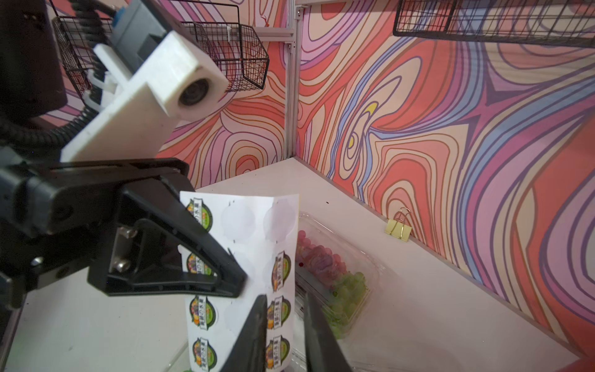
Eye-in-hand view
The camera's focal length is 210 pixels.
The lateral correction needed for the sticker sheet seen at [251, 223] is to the left.
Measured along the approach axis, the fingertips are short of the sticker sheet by 33 millimetres.
